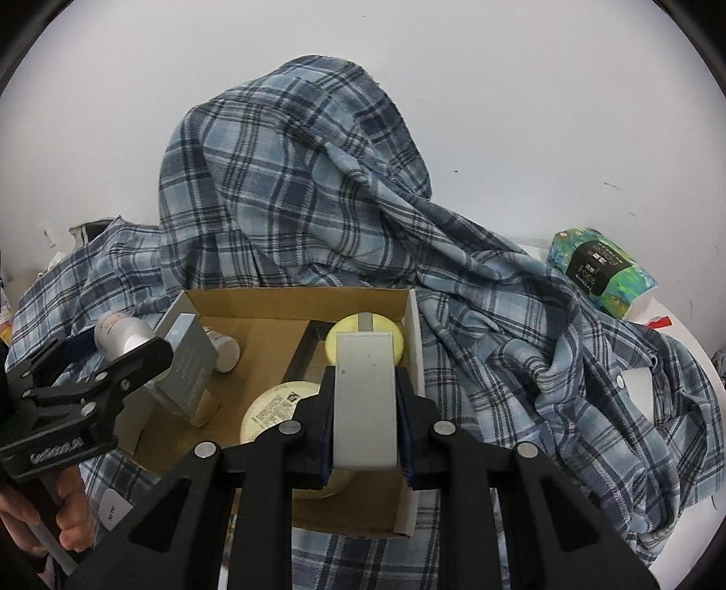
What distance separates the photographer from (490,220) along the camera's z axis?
34.3 cm

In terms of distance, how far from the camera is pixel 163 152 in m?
0.300

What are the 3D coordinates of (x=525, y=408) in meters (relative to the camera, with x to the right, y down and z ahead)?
(0.121, 0.078, 0.169)

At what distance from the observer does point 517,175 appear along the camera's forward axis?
29.2 centimetres

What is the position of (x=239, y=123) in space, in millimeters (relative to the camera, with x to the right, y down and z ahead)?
(-93, -136, 164)

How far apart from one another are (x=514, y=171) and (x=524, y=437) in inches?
12.03

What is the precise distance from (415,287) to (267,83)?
0.694 feet

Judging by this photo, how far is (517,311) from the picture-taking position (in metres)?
0.193

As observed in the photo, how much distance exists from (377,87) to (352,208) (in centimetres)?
10.7

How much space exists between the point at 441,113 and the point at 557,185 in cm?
18.6

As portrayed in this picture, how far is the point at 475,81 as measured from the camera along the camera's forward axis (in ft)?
0.726

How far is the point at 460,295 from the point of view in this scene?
8.63 inches

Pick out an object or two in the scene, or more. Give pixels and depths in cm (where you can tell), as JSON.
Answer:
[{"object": "pale grey rectangular box", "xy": [365, 399], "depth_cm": 8.5}, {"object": "white worktop", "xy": [680, 326]}, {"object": "green tissue pack", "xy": [599, 270], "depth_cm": 21.8}, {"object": "small white-capped container", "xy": [224, 351], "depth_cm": 21.6}, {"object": "cream round tin", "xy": [272, 409], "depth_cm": 14.9}, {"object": "grey carton", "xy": [188, 363], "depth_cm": 16.8}]

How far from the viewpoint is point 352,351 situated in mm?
93

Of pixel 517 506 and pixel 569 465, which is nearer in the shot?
pixel 517 506

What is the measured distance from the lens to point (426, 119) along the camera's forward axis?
26.6cm

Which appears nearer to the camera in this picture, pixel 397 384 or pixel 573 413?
pixel 397 384

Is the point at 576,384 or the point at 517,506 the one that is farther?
the point at 576,384
